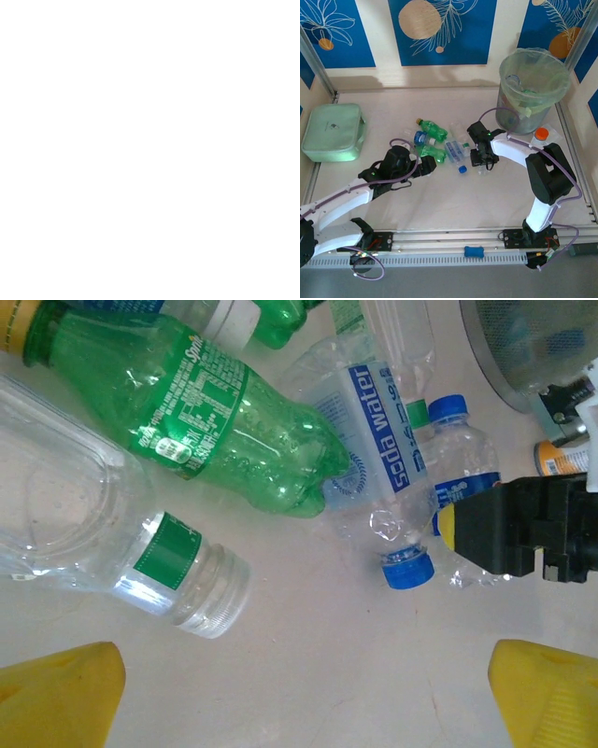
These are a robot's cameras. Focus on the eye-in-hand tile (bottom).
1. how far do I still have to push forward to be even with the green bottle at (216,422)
8.4cm
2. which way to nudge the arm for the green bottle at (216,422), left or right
left
